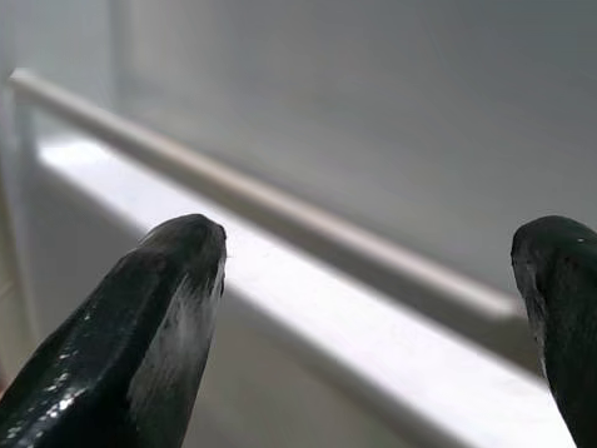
Q: Work out how much farther the spot at [79, 120] lies from the camera than the spot at [142, 277] does. (Unit: centimeters)
A: Along the optical axis, the spot at [79, 120] is offset behind the spot at [142, 277] by 18.0 centimeters.
Q: How far is the spot at [537, 337] from me, looking through this camera? (Unit: centimeters)
A: From where the picture was taken, the spot at [537, 337] is about 9.3 centimeters away.
Q: The spot at [140, 48] — depth? (Unit: centimeters)
A: The spot at [140, 48] sits 29.4 centimeters from the camera.
Q: Estimate the camera's range to the spot at [135, 381]. (Unit: centimeters)
A: The spot at [135, 381] is at a depth of 6.2 centimeters.
